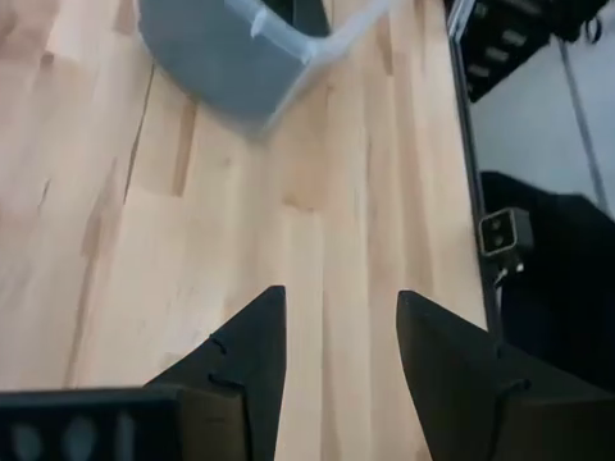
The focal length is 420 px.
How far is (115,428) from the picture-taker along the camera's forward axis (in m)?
0.036

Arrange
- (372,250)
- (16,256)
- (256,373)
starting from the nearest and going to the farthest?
(256,373)
(16,256)
(372,250)

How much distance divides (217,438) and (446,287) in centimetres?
41.3

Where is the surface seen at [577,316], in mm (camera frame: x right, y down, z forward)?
(516, 165, 782)

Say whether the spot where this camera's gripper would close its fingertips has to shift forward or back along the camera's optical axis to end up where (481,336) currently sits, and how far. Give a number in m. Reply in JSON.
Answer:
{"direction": "back", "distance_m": 0.032}

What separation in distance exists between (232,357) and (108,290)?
0.275 meters

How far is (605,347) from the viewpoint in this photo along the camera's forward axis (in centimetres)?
70.8

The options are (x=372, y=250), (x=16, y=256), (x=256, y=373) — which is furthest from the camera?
(x=372, y=250)

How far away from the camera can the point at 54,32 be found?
36.2cm

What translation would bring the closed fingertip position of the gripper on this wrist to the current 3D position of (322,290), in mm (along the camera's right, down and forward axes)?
(3, 33, 265)

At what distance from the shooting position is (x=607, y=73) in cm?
231.8

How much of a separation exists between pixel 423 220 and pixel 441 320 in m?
0.379

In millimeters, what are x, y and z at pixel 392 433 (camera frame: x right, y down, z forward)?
(73, 174, 352)

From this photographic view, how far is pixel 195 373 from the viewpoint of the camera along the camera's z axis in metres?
0.063

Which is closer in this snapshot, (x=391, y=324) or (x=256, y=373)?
(x=256, y=373)

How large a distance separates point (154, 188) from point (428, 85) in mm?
374

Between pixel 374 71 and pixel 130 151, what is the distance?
0.306 metres

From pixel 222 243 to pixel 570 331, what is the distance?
28.91 inches

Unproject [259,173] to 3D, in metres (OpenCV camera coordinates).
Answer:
(-0.045, -0.054, 0.392)

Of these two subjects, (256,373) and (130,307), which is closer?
(256,373)

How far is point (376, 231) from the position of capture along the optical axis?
421mm

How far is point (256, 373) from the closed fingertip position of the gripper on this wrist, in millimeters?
46

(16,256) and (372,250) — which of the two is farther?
(372,250)

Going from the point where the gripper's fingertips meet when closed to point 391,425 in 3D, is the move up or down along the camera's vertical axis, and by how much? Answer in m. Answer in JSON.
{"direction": "down", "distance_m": 0.148}

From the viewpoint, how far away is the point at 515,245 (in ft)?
1.367

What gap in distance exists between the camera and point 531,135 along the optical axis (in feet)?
6.246

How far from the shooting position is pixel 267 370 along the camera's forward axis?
3.01 inches
